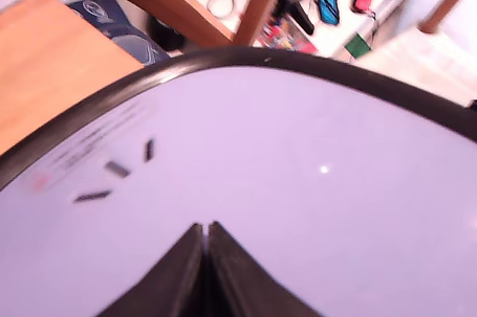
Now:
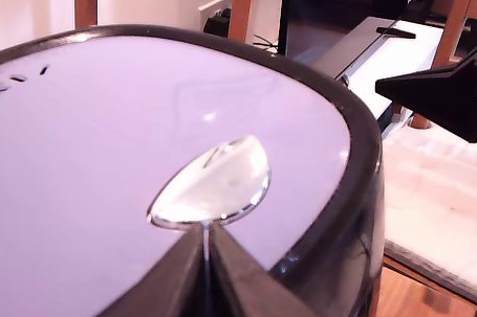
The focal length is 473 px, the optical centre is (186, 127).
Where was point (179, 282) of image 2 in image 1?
on the gripper
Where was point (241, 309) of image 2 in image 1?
on the gripper
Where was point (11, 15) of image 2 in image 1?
out of view
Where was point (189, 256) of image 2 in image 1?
on the gripper
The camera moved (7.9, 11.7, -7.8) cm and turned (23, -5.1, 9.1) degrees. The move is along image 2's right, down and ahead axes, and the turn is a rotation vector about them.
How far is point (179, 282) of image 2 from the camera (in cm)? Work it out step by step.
Same point in image 1: it moves with the camera, so can't triangulate
Depth ≈ 9.6 cm
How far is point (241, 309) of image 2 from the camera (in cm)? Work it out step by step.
Same point in image 1: it moves with the camera, so can't triangulate
Depth ≈ 8.5 cm
